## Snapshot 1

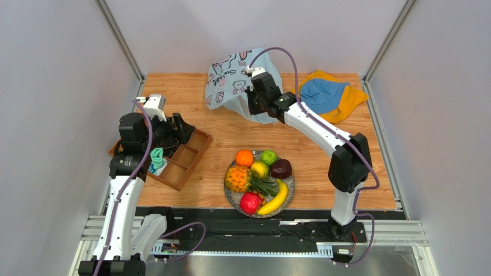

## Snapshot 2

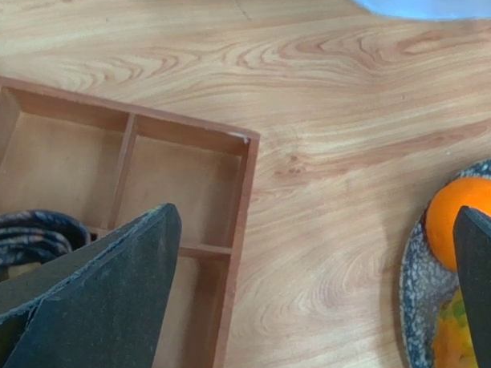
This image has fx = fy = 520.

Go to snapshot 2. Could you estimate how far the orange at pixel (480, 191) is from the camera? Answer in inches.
Roughly 14.7 inches

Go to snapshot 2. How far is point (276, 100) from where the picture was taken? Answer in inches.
Roughly 17.2 inches

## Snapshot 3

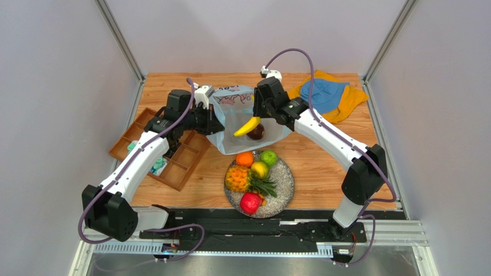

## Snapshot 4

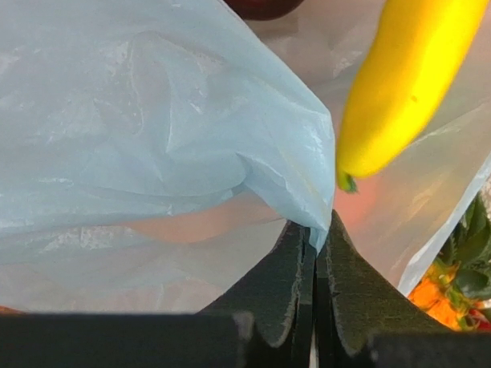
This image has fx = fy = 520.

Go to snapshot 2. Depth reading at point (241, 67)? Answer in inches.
Roughly 17.3 inches

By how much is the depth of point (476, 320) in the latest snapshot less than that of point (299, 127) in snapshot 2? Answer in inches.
3.8 inches

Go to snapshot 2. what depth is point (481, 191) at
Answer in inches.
Roughly 14.8 inches

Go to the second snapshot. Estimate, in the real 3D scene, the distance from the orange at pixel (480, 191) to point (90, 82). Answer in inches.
Roughly 12.2 inches

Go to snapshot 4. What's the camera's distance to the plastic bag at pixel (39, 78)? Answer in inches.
Roughly 7.2 inches

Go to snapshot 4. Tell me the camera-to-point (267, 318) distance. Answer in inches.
Roughly 3.0 inches

